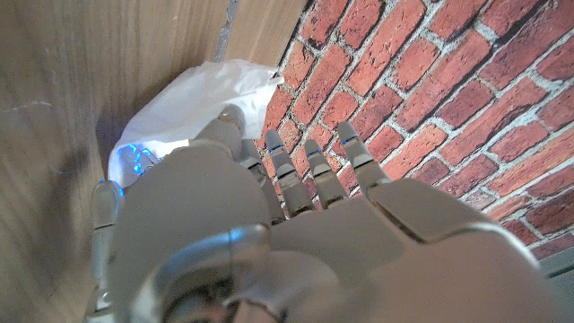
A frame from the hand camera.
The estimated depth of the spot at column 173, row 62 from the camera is 18.3 cm.
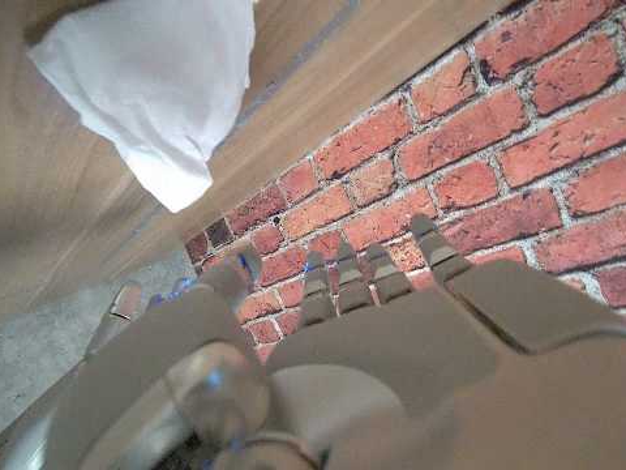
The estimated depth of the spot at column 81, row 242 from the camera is 39.0 cm.
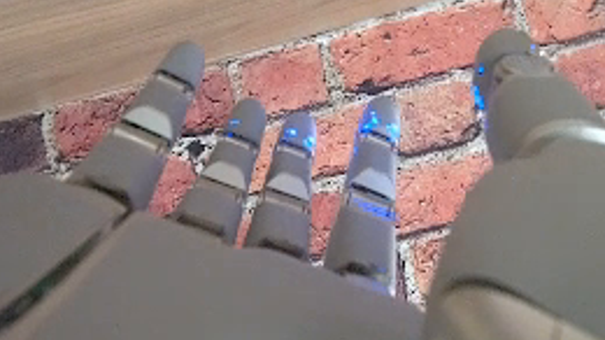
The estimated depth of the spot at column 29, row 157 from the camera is 54.2 cm.
